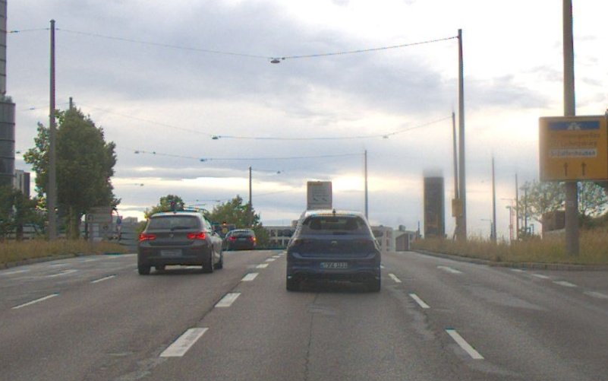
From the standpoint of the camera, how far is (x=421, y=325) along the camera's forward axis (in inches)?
633

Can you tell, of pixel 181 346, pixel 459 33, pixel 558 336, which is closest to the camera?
pixel 181 346

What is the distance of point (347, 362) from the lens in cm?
1215

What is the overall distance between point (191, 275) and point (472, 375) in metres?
17.8

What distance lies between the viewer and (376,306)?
19251 millimetres

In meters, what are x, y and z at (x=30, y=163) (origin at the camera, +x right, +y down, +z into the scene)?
(-16.87, -1.57, 76.69)

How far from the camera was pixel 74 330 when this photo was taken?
1590cm

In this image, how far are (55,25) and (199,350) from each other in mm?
55649

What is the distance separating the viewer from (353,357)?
12575 millimetres

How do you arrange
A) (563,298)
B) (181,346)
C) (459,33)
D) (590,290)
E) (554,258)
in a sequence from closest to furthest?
1. (181,346)
2. (563,298)
3. (590,290)
4. (554,258)
5. (459,33)

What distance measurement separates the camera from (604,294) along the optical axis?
2106 centimetres

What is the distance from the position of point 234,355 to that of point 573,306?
775 centimetres

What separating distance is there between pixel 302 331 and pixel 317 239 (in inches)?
249

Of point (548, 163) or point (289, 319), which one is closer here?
point (289, 319)

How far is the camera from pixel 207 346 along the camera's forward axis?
13511mm

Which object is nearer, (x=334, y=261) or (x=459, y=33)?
(x=334, y=261)

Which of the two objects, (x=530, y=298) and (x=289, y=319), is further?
(x=530, y=298)

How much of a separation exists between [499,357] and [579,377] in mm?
1685

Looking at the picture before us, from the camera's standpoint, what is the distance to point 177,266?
94.3ft

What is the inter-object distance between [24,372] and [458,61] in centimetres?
5597

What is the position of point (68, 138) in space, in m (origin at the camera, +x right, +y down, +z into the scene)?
(-14.70, -3.12, 77.61)

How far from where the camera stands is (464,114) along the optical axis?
217ft

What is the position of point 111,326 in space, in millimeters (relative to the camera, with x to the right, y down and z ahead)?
(-2520, 1702, 16234)
